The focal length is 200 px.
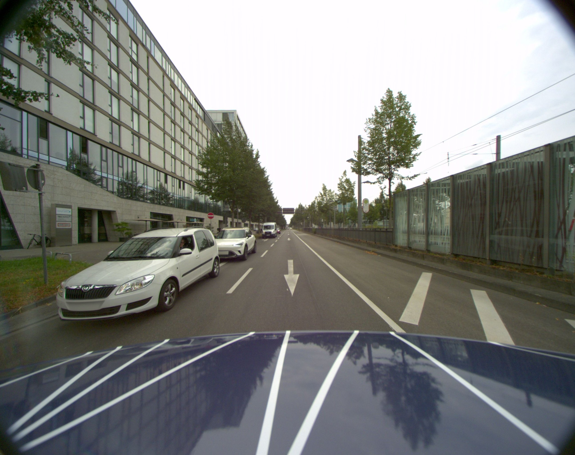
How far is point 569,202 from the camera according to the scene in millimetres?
4004

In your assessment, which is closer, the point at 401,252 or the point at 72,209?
the point at 401,252

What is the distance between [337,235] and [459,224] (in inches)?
624

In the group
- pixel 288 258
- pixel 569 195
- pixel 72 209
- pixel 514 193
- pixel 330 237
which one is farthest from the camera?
pixel 330 237

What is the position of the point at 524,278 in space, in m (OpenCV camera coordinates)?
(5.28, 1.08, 4.53)

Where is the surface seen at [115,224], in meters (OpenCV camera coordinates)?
(-18.25, -0.55, 21.30)

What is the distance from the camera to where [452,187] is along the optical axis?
6493 millimetres

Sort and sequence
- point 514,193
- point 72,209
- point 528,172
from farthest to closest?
point 72,209 → point 514,193 → point 528,172

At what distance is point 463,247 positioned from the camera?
6.19 m

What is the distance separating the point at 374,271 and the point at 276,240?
717 inches

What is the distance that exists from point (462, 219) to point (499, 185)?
1.35 meters

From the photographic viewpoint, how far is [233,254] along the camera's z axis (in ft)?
29.9

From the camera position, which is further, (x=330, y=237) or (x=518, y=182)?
(x=330, y=237)

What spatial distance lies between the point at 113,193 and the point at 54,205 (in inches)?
256

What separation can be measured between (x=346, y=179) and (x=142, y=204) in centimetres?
2546

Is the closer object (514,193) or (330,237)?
(514,193)

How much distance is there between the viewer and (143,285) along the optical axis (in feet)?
11.3

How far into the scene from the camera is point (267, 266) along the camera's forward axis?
8.81m

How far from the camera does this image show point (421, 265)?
7426 mm

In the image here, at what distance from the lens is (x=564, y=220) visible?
13.4 feet

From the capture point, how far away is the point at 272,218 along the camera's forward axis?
234 ft

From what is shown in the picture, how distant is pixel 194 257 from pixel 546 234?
25.4 feet

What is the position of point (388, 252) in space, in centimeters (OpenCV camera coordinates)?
(514, 116, 1042)
